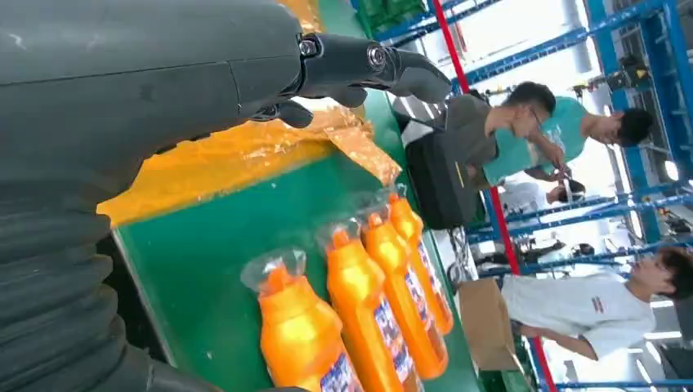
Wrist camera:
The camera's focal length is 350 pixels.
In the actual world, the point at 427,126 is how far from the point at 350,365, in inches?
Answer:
Around 22.2 inches
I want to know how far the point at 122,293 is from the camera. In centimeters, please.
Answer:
Around 21.1 centimeters
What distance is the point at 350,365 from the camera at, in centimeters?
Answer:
Around 28.9 centimeters
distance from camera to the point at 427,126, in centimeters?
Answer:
Around 74.2 centimeters
